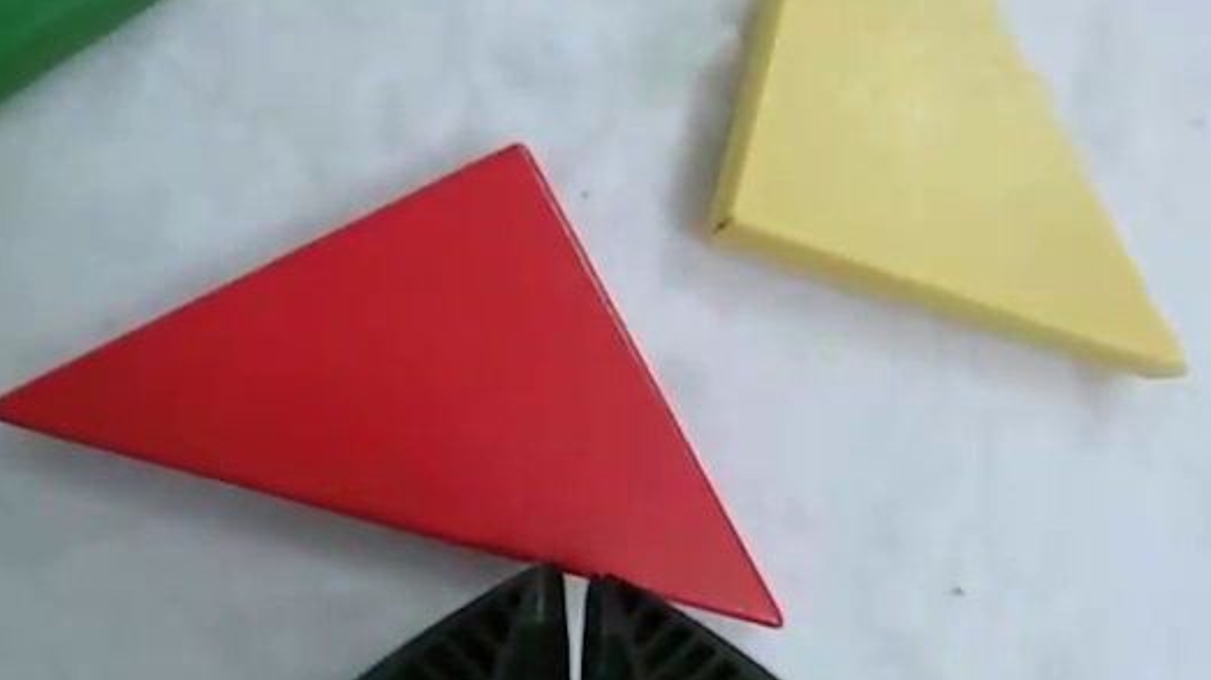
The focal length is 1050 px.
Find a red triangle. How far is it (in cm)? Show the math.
Location: (399, 387)
Opposite edges: (382, 523), (480, 159)
Span in the image = sqrt((480 - 382)^2 + (523 - 159)^2) = 377 px
Physical span: about 4.6 cm
Depth = focal length * physical span / span in the image = 1050 * 4.6 / 377 = 12.8 cm
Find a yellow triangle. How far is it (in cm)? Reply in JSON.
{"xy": [929, 156], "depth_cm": 13.9}
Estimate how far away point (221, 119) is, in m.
0.13
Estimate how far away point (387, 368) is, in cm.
12.5
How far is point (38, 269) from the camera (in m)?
0.13
